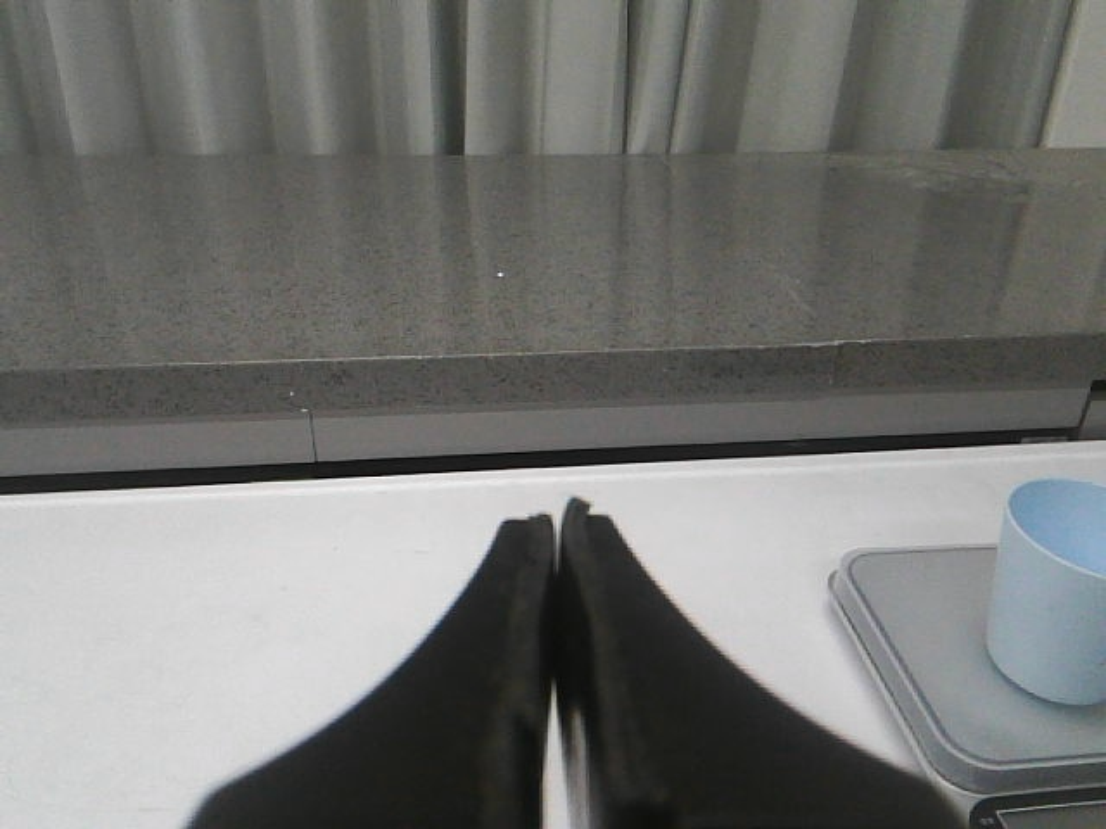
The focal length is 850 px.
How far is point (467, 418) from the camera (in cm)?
60.7
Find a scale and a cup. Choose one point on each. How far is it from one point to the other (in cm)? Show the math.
Scale: pixel (1020, 759), depth ≈ 36.7 cm
Cup: pixel (1046, 620), depth ≈ 37.8 cm
Offset across the image ≈ 5.9 cm
Depth offset = 37.8 - 36.7 = 1.1 cm
Straight-line distance = √(offset across the image² + depth offset²) = √(5.9² + 1.1²) = 6.0 cm
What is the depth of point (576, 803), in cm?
8.8
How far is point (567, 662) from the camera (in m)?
0.102
